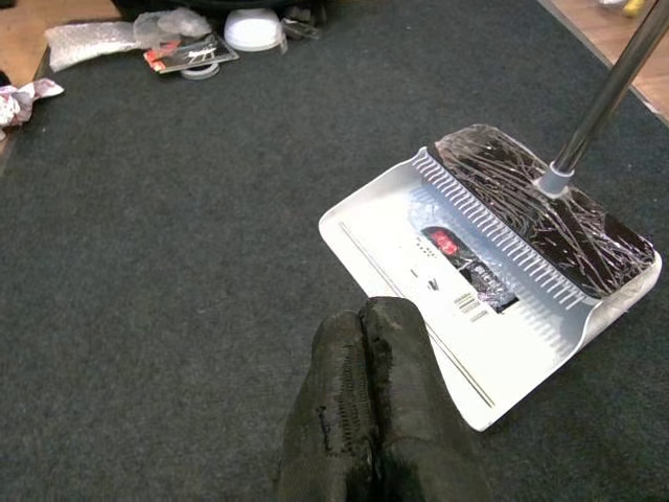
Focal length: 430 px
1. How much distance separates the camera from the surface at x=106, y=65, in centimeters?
Maybe 67.1 cm.
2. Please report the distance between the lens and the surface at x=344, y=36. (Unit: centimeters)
Somewhere near 72.2 cm.
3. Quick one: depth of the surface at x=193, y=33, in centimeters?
Looks like 68.0 cm.
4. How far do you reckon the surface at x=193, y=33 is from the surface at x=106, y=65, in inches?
I'd say 5.8 in.
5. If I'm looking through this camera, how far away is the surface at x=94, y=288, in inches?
The surface at x=94, y=288 sits about 17.0 in away.
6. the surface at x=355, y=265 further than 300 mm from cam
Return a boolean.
True
